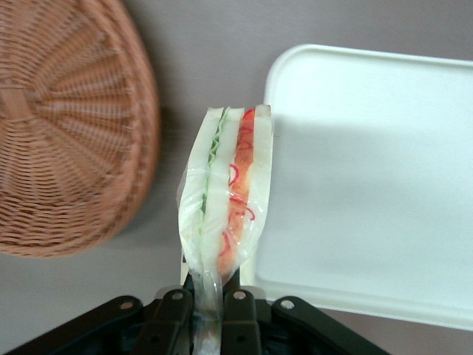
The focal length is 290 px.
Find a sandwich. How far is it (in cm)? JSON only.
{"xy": [225, 195], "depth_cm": 13.5}
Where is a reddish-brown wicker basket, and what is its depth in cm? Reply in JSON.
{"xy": [66, 126], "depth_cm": 27.6}
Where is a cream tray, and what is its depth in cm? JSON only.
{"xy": [369, 169], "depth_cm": 27.3}
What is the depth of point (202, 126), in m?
0.17
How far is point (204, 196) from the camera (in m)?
0.14
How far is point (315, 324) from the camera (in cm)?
9.8
